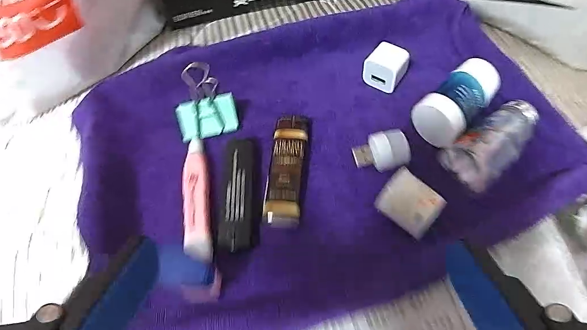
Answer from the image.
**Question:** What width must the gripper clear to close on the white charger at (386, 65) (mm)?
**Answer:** Approximately 31 mm.

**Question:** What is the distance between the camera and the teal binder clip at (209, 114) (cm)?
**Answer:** I'd say 24.8 cm.

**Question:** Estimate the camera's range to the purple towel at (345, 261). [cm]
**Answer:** About 19.4 cm from the camera.

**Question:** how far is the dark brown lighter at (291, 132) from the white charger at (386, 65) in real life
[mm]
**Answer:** I get 89 mm.

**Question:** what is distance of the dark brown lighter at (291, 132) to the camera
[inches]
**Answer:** 9.4 in or so.

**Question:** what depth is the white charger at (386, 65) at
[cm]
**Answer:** Somewhere near 25.5 cm.

